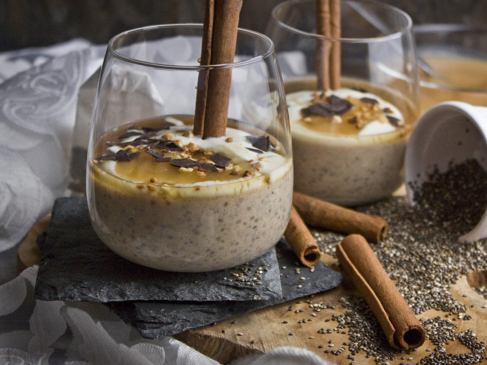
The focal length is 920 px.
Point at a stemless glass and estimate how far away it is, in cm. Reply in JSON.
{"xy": [186, 189], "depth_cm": 36.9}
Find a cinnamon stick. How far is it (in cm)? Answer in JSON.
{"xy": [213, 56], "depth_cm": 38.3}
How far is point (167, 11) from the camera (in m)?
0.70
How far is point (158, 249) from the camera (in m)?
0.38
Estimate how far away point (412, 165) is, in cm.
48.6
